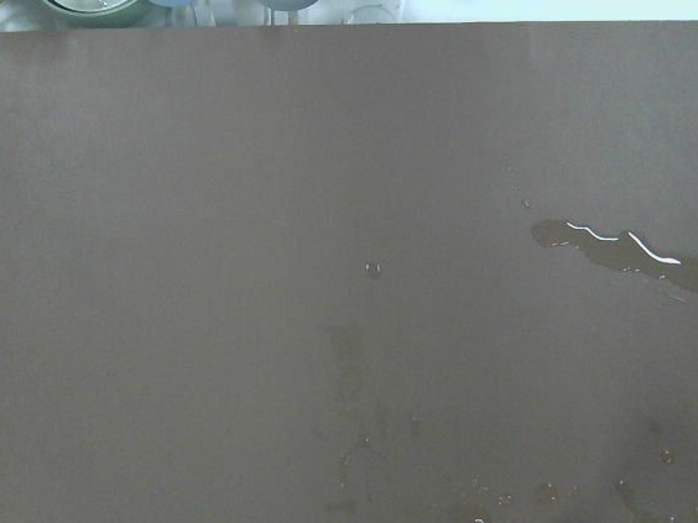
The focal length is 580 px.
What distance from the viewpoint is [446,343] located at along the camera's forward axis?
423 millimetres

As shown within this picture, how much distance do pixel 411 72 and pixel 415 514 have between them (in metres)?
0.34

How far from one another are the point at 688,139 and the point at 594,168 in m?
0.09

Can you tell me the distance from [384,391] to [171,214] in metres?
0.21

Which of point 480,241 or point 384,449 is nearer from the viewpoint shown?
point 384,449

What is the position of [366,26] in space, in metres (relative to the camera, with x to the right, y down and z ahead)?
(0.015, -0.203, 0.498)

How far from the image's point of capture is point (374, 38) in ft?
1.62

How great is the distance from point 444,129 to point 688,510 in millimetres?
327

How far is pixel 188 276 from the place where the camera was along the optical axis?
1.408ft

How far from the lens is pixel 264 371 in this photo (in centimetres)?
41.2

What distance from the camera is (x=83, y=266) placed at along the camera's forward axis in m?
0.43

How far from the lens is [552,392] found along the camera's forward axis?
41.6 cm

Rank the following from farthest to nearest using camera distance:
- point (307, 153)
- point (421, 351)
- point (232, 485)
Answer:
point (307, 153)
point (421, 351)
point (232, 485)

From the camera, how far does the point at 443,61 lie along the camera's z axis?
19.32 inches

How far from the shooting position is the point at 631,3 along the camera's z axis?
2.111ft

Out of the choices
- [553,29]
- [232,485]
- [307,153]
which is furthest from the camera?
[553,29]

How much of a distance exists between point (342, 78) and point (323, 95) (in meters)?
0.02

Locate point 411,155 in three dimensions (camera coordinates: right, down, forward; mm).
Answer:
(50, -86, 465)

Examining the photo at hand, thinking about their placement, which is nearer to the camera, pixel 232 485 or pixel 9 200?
pixel 232 485

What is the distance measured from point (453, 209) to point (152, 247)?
234 millimetres

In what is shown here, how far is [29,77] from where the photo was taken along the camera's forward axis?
47.1 cm

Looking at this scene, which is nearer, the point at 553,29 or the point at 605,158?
the point at 605,158

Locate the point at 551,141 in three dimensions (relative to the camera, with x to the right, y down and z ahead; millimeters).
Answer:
(164, -98, 473)
